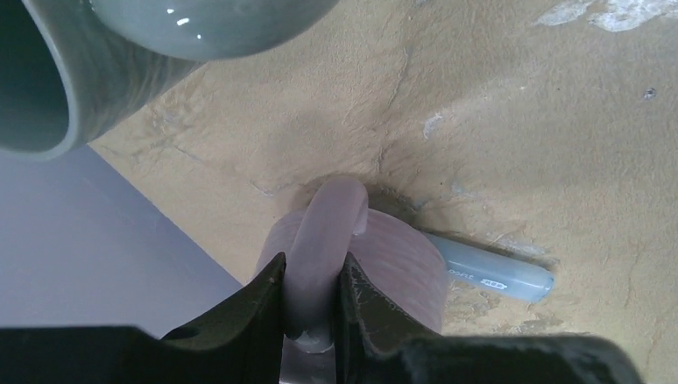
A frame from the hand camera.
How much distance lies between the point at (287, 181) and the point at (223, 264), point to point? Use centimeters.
13.9 centimeters
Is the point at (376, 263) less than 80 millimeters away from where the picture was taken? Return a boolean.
False
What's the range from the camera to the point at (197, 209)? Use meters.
0.266 meters
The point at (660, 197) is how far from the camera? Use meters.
0.151 meters
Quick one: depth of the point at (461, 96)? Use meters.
0.147 meters
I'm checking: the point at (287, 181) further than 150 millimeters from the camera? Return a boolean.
True
